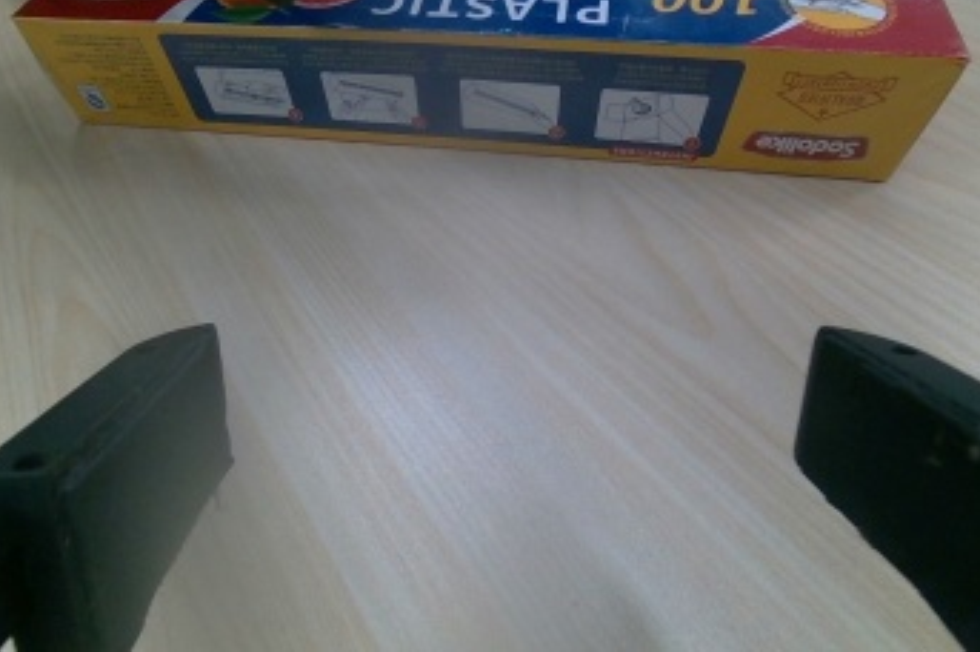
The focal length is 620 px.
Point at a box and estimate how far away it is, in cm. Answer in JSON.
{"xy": [755, 72], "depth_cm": 20.4}
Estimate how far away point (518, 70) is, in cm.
21.8
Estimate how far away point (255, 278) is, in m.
0.219
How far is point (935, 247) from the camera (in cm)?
21.1
